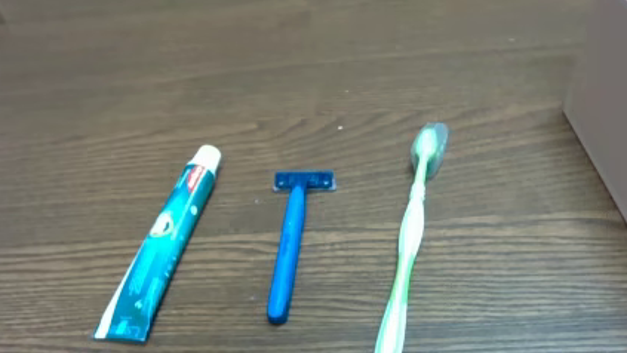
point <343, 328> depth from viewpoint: 25 centimeters
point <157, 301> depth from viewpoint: 27 centimeters
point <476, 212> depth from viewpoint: 30 centimeters
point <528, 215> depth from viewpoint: 29 centimeters
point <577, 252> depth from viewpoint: 26 centimeters
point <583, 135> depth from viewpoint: 33 centimeters
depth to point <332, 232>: 30 centimeters
